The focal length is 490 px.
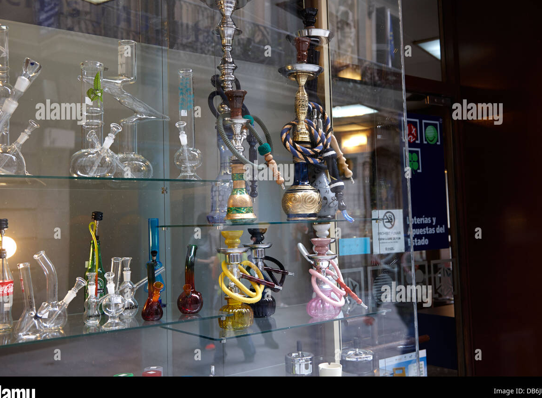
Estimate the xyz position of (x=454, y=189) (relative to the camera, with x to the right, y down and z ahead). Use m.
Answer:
(1.27, -0.06, 3.41)

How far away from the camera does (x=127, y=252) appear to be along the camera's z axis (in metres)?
1.92

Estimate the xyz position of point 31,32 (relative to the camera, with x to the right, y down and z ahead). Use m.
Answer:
(-0.86, -0.60, 1.77)

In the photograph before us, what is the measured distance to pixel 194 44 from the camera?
2053 millimetres

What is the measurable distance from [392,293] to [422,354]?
1152 millimetres

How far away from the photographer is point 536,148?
3.12 m

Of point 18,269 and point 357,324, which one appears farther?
point 357,324

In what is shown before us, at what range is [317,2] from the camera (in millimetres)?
2429

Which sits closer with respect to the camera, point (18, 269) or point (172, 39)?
point (18, 269)

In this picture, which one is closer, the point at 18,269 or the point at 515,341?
the point at 18,269

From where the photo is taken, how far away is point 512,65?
323 cm

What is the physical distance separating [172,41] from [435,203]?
7.02 feet

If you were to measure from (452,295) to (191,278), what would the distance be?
7.25 feet

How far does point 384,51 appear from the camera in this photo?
2311 mm

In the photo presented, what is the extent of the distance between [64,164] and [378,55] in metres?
1.48

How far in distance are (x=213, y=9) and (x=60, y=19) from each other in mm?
592

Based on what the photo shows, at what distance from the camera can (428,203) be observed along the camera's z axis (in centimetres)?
334

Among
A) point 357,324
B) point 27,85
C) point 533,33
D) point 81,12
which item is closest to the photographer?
point 27,85

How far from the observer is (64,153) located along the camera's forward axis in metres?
1.80

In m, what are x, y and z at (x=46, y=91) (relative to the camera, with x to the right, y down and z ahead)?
(-0.81, -0.39, 1.77)

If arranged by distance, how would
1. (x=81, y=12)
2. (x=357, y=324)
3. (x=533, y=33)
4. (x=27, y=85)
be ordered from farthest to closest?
(x=533, y=33)
(x=357, y=324)
(x=81, y=12)
(x=27, y=85)

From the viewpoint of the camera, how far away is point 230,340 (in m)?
2.01

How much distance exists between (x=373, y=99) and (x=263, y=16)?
646 millimetres
